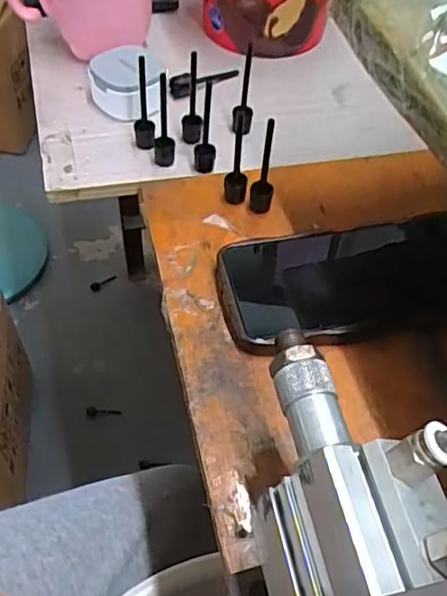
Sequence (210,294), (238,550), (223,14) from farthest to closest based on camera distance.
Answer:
1. (223,14)
2. (210,294)
3. (238,550)

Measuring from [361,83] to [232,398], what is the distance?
31.1 centimetres

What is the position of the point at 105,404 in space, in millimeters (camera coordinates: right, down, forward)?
(-224, 204, 1118)

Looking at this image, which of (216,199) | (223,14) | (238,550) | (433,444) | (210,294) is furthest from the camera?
(223,14)

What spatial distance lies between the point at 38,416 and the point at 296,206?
85.2 cm

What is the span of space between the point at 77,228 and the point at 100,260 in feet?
0.314

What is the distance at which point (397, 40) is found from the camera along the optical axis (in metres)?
0.296

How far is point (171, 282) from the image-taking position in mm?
370

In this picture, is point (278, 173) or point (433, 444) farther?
point (278, 173)

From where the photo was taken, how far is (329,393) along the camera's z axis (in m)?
0.242

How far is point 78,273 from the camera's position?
1326mm

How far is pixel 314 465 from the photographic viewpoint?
20.1 cm

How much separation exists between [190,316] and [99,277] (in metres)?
1.000

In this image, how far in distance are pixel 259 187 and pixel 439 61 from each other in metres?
0.152

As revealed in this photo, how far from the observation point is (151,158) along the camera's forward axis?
0.450 metres

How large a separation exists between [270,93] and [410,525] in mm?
398

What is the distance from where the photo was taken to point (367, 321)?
34.7cm

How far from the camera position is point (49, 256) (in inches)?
53.11

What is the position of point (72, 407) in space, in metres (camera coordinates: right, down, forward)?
(-0.289, 0.210, 1.122)

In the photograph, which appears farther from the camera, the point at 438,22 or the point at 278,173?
the point at 278,173

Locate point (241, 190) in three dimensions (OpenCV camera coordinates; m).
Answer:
(0.012, -0.068, 0.412)

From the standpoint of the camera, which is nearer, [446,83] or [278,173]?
[446,83]

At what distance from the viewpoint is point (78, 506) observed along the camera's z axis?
0.450m
